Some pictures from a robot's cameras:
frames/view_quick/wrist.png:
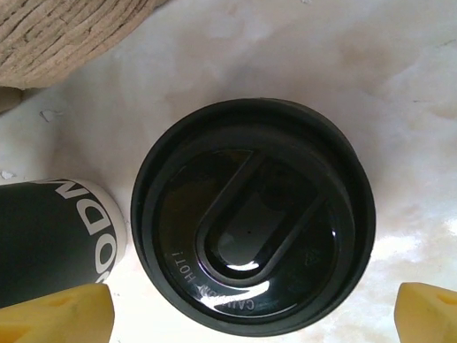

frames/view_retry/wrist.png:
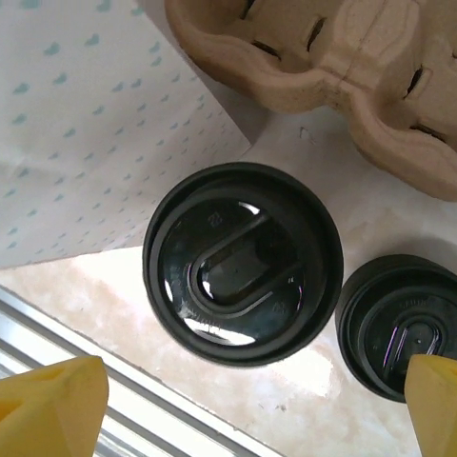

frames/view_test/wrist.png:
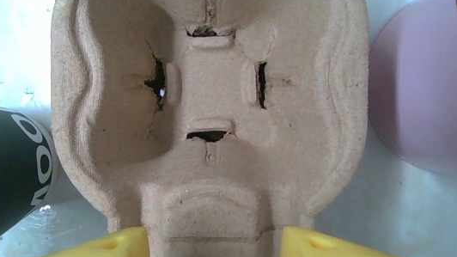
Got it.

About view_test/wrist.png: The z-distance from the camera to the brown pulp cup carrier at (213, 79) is 0.150 metres.
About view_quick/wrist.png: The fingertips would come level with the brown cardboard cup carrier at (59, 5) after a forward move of 0.040 metres.
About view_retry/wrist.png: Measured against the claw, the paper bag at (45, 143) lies left.
